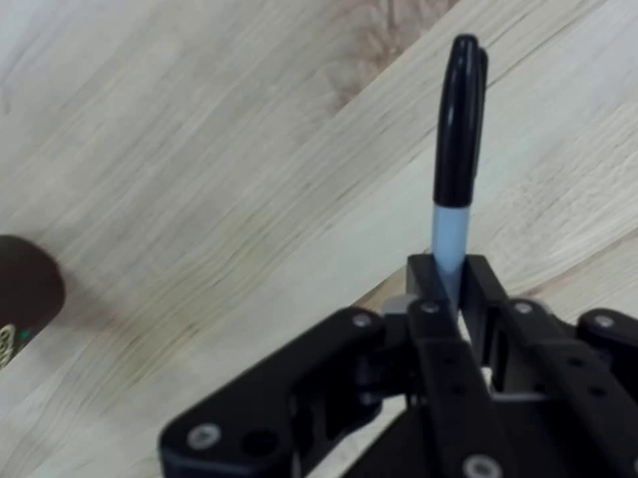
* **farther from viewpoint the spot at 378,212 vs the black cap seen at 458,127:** the spot at 378,212
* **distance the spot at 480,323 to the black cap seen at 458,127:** 6 centimeters
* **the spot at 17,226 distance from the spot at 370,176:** 21 centimeters
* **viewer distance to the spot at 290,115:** 25 centimeters
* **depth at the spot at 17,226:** 30 centimeters
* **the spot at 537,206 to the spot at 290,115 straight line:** 13 centimeters
